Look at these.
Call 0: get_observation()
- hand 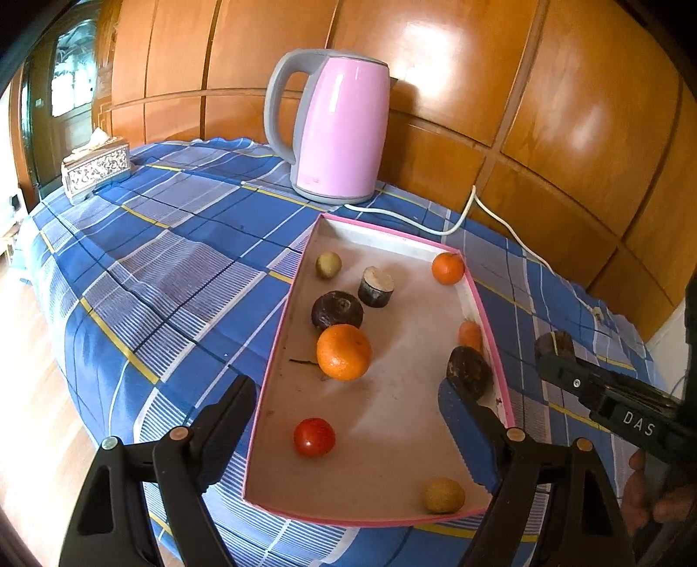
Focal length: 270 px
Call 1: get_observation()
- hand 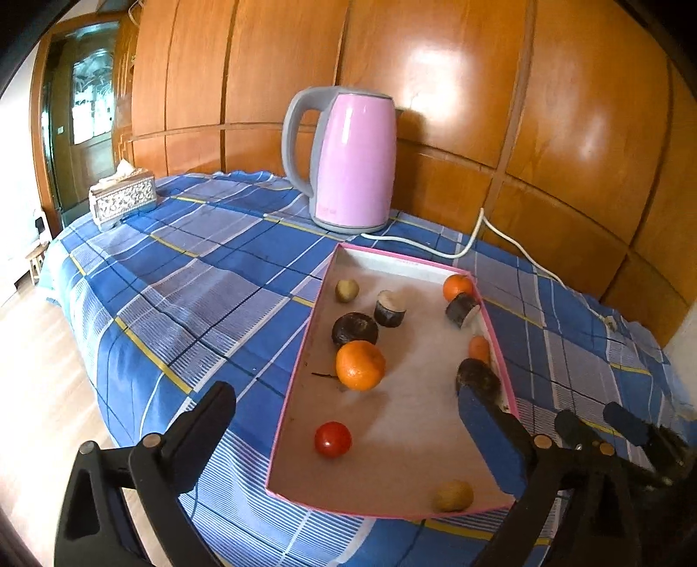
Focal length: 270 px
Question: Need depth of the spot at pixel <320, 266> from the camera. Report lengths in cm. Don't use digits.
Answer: Thirty-six centimetres.

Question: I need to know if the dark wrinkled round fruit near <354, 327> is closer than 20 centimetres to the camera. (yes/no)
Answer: No.

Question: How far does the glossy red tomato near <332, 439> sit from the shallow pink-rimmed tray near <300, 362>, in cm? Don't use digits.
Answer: Seven centimetres.

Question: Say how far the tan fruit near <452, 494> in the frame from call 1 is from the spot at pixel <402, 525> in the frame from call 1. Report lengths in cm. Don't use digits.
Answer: Four centimetres.

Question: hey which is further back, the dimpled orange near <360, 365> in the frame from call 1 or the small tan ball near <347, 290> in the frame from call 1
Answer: The small tan ball.

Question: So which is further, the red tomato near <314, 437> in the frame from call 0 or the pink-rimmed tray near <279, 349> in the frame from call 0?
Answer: The pink-rimmed tray.

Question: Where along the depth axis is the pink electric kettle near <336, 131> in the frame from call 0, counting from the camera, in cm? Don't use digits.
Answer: Thirty-two centimetres.

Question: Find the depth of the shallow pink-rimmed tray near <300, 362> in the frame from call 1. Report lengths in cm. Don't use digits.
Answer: Twenty-one centimetres.

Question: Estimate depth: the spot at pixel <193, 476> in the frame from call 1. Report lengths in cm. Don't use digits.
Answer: Six centimetres.

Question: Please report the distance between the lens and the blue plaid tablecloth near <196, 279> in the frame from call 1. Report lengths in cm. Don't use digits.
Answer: Thirty-one centimetres.

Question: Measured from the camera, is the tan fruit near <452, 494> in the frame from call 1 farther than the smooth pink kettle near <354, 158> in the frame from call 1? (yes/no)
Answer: No.

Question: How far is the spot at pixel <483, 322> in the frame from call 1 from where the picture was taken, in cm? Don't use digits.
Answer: Twenty-seven centimetres.

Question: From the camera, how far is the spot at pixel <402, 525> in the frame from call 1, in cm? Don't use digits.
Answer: Fourteen centimetres.

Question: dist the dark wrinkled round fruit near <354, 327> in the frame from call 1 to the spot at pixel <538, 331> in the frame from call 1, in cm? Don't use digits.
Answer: Twenty-nine centimetres.

